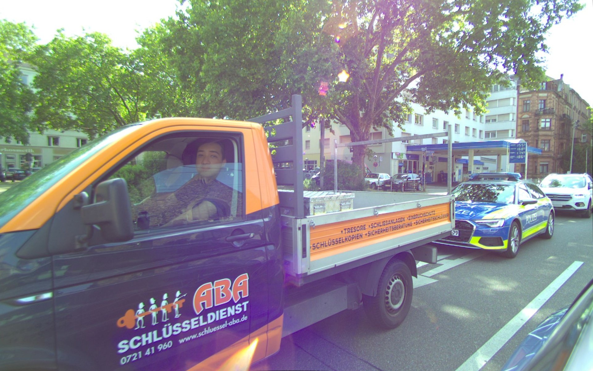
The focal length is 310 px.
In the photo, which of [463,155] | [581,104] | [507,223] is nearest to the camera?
[507,223]

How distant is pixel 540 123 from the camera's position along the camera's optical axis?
53130 mm

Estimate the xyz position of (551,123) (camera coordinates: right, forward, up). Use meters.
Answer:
(44.25, 52.37, 9.63)

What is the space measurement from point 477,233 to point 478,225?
188mm

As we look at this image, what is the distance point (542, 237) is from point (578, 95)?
83848mm

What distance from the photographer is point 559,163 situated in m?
57.1

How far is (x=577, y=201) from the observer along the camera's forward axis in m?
11.5

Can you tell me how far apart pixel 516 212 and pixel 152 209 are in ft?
21.0

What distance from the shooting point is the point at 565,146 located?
195 feet

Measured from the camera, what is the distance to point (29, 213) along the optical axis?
4.34 ft

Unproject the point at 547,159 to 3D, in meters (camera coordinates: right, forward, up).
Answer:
(43.77, 52.63, 3.70)

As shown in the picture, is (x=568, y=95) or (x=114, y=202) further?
(x=568, y=95)

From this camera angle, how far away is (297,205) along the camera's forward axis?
4711 millimetres

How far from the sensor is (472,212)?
19.1 ft

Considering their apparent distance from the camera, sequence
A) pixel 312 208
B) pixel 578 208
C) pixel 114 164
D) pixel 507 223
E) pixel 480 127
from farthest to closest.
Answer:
pixel 480 127
pixel 578 208
pixel 507 223
pixel 312 208
pixel 114 164

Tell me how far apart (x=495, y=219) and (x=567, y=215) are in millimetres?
9246

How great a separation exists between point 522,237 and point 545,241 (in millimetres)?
1859

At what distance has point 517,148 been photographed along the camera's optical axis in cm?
2881

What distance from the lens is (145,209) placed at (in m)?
2.09

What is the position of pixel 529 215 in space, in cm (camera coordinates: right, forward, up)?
(492, 636, -66)

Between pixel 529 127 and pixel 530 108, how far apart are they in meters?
3.27

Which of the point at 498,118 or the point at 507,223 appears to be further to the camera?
the point at 498,118

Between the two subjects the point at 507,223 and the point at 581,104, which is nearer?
the point at 507,223
